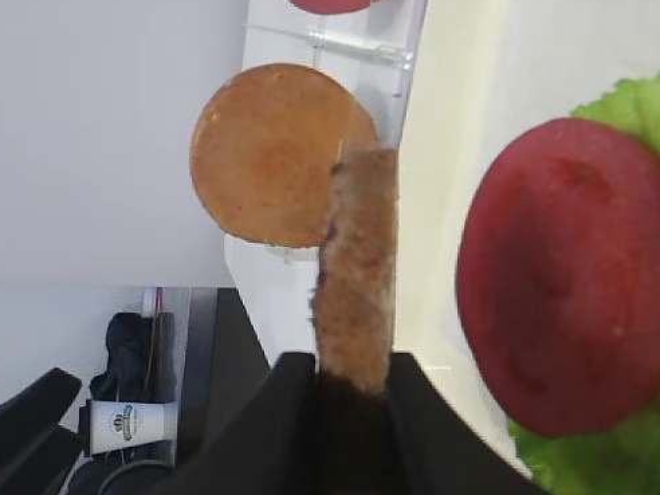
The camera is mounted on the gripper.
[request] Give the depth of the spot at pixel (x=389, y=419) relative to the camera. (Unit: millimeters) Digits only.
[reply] 99
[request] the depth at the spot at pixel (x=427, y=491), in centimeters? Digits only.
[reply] 7.2
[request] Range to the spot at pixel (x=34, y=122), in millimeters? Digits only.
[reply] 741
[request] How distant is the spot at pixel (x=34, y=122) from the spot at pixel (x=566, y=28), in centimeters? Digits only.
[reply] 67.0
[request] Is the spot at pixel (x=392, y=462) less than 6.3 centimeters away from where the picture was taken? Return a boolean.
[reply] false
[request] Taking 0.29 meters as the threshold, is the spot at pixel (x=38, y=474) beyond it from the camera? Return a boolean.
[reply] true
